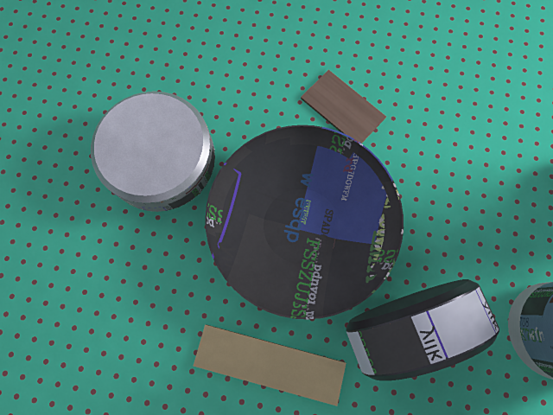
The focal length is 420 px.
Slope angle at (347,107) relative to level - 0 deg
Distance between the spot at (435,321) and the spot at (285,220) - 13.3 centimetres
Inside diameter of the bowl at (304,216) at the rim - 13.2 centimetres
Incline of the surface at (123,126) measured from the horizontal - 0 deg
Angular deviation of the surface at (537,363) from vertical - 1 deg
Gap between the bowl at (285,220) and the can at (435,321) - 0.6 centimetres
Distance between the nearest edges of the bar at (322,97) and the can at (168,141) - 8.0 centimetres
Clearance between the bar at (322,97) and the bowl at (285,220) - 2.6 centimetres
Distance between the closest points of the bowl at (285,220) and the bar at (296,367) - 3.1 centimetres
